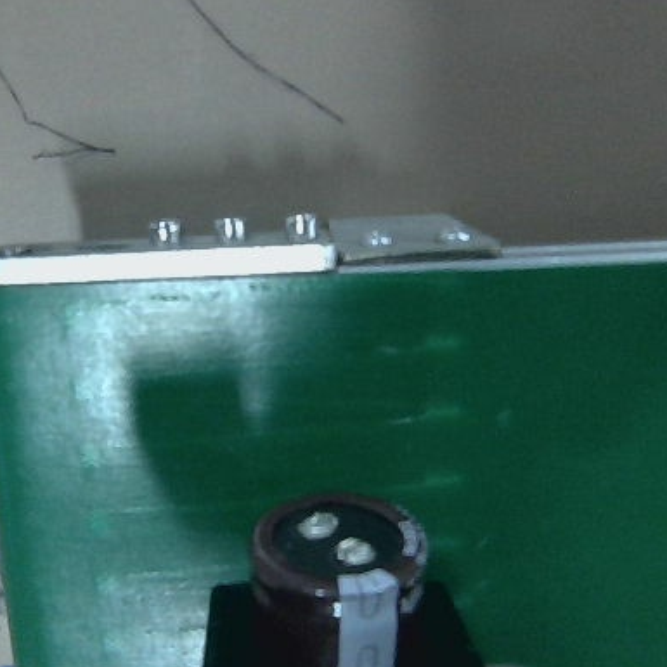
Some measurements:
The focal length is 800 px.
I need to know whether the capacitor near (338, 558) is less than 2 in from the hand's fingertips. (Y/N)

Y

